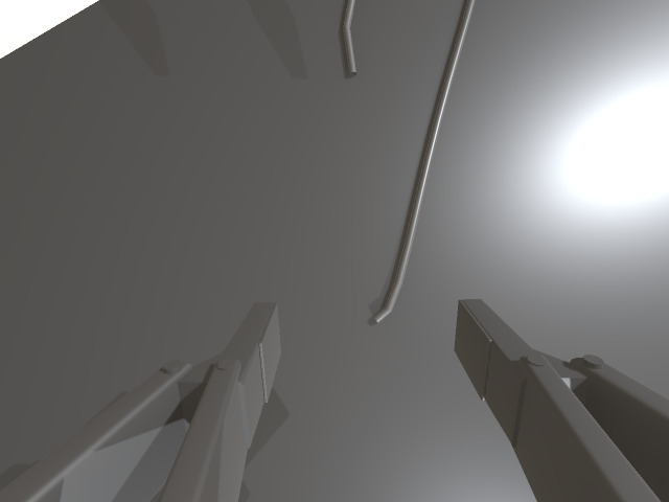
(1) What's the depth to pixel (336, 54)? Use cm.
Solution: Roughly 26.8 cm from the viewpoint.
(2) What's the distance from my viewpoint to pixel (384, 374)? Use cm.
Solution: I'd estimate 23.4 cm.
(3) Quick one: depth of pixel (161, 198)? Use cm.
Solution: It's about 26.0 cm away.
